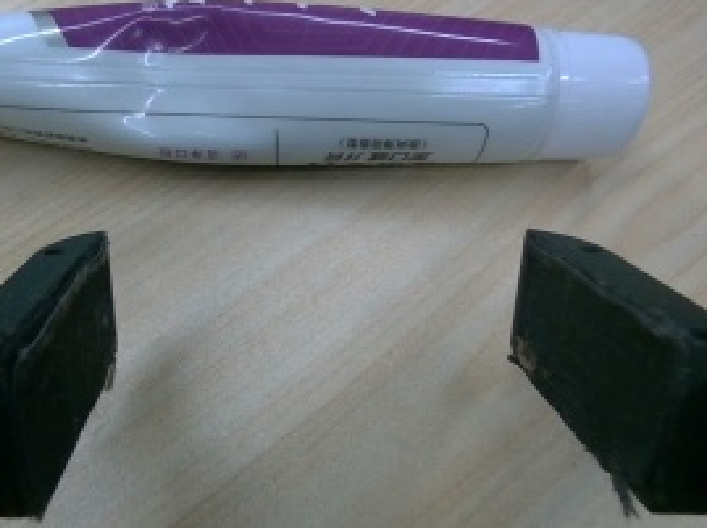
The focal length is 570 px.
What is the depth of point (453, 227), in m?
0.131
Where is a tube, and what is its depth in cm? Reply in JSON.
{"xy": [211, 82], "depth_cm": 12.2}
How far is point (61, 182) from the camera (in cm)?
14.1
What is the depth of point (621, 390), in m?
0.071
